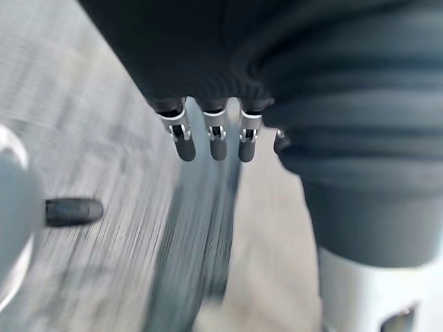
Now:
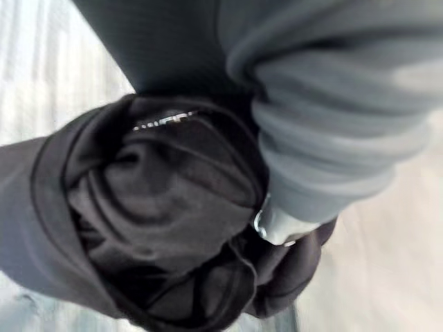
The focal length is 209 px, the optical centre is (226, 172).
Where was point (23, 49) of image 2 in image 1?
out of view
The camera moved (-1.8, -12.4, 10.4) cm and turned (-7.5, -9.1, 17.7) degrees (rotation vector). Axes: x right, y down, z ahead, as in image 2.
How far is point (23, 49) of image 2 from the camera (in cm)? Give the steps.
Same point in image 1: out of view, so can't triangulate
Estimated depth ≈ 47.7 cm
